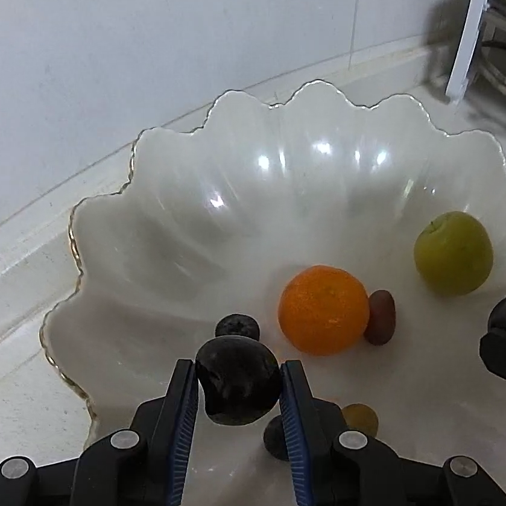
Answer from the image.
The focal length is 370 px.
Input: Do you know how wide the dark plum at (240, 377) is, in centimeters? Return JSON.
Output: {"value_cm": 2.5}
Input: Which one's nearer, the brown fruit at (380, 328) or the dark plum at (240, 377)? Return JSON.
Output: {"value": "dark plum"}
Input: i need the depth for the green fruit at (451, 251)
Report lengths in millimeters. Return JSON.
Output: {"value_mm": 174}
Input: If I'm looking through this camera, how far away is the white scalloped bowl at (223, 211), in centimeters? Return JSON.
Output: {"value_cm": 22.6}
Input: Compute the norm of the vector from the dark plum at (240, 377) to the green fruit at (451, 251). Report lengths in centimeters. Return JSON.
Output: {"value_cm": 13.8}
